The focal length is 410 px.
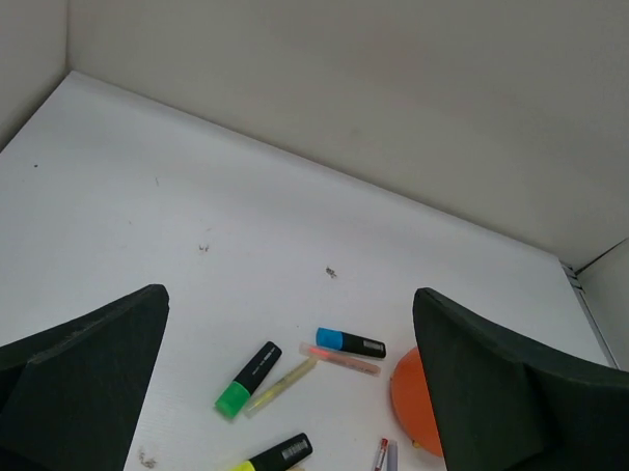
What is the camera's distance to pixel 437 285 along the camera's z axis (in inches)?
28.48

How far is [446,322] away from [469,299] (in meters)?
0.675

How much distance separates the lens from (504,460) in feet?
0.264

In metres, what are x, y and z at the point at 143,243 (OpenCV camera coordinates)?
(-0.225, 0.010, 0.527)

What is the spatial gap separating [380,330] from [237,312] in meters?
0.219

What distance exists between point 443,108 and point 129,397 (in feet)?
2.319

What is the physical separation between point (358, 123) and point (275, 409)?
0.502 m

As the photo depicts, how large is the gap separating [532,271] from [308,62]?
25.34 inches

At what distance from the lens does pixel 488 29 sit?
608 mm

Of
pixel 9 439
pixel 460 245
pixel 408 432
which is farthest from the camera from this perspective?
pixel 460 245

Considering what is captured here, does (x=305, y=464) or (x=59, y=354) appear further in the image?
(x=305, y=464)

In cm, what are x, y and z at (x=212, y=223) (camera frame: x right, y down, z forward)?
(-15.1, -1.7, 59.6)

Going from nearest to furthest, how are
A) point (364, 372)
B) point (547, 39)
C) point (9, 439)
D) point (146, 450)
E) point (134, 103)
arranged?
point (9, 439), point (146, 450), point (364, 372), point (547, 39), point (134, 103)

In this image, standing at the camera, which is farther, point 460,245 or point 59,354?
point 460,245

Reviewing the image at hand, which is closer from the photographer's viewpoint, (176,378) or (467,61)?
(176,378)

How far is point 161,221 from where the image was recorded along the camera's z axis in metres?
0.560

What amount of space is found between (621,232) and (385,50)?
0.712 meters

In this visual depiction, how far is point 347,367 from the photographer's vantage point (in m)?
0.538

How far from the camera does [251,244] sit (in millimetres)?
603

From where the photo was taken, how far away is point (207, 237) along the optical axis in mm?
577

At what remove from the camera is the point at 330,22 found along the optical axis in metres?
0.607

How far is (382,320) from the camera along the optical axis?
0.618 metres

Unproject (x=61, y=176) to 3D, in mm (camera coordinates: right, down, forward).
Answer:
(-341, -79, 536)
